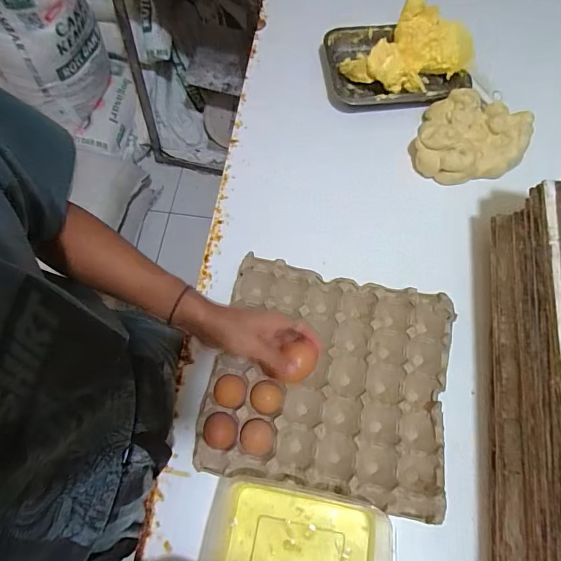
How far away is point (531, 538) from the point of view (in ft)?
1.429

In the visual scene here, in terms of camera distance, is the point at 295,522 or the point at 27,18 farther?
the point at 27,18

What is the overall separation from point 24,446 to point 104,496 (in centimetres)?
13.0

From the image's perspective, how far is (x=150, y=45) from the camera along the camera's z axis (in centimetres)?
143.5

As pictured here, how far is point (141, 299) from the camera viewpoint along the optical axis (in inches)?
16.82

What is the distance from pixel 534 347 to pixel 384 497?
0.261 m

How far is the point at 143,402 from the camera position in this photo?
44.6 centimetres

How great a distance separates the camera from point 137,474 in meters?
0.430

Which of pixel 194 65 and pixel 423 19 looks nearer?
pixel 423 19

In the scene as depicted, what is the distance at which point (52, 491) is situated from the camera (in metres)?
0.306

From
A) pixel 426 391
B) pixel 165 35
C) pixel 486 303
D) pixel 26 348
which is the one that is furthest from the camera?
pixel 165 35

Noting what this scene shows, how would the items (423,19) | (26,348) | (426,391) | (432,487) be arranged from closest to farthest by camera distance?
1. (26,348)
2. (432,487)
3. (426,391)
4. (423,19)

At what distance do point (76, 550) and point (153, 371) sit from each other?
0.187 meters

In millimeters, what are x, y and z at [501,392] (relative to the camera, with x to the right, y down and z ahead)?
(292, 148, 527)

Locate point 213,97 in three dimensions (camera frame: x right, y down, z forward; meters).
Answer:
(-0.289, -0.789, 1.712)

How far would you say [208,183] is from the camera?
164.5 centimetres

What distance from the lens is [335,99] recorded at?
752mm

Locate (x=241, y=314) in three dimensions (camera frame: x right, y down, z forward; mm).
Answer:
(-41, 36, 420)

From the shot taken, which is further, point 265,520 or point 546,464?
point 265,520

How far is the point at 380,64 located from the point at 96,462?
74.0 cm

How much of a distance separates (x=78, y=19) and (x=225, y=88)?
48.6 cm

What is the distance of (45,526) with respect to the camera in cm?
29.9

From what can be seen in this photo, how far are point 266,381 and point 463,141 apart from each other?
1.648 feet
